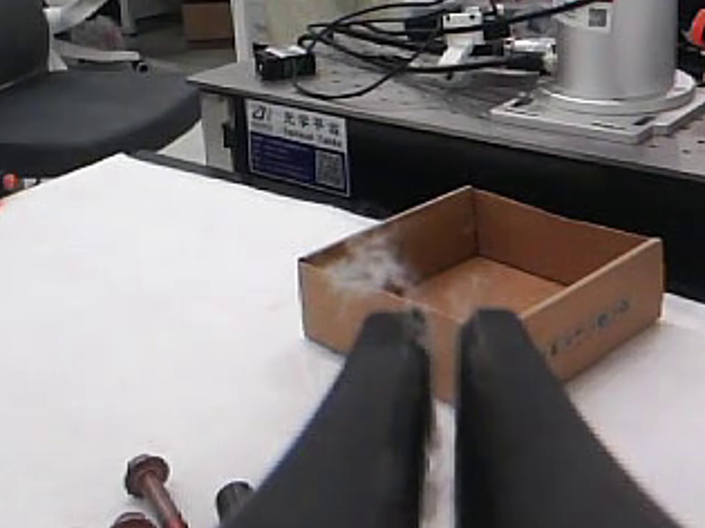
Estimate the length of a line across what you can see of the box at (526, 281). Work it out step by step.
Actual size ≈ 21.1 cm
Opposite edges: (305, 321), (662, 258)
Size in the image = √((662 - 305)² + (321 - 258)²) = 363 px
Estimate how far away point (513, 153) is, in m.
0.838
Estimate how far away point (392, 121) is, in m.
0.898
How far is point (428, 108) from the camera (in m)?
0.918
